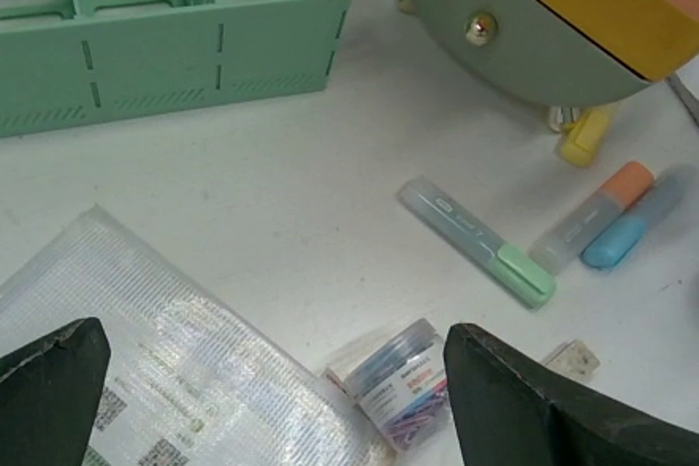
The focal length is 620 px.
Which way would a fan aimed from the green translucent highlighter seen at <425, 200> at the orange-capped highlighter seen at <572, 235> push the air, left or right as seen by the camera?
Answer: right
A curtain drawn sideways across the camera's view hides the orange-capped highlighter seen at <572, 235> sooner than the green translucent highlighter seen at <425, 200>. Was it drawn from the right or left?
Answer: right
